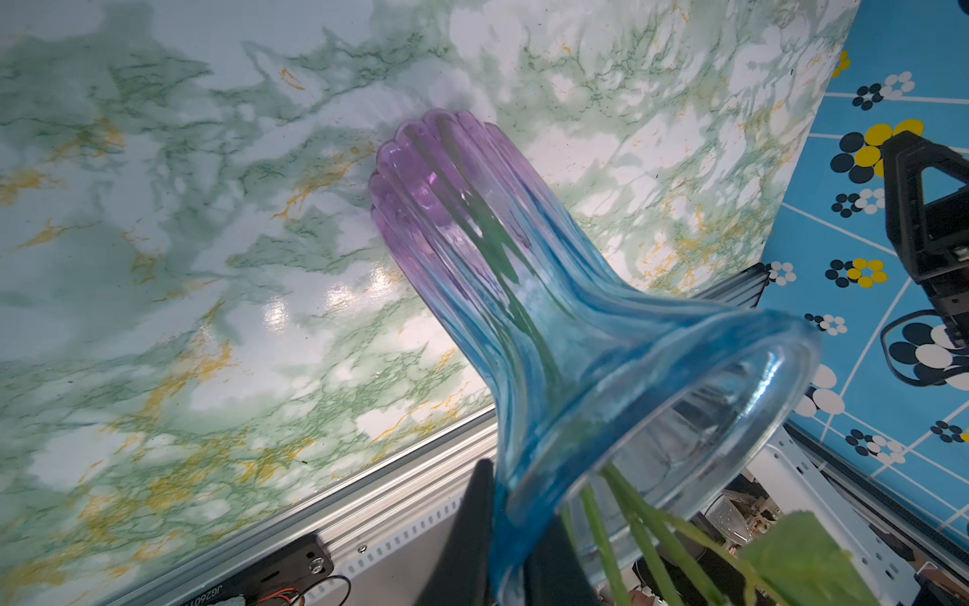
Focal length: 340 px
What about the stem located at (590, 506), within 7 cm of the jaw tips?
yes

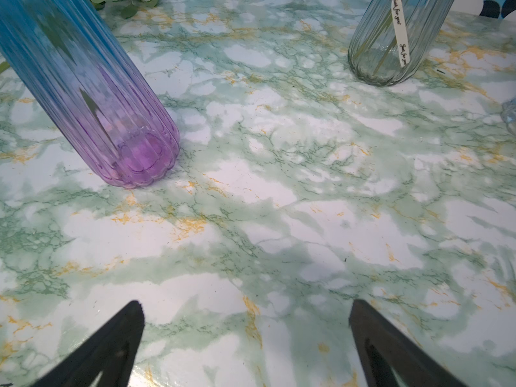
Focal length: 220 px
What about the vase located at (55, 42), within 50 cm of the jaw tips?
yes

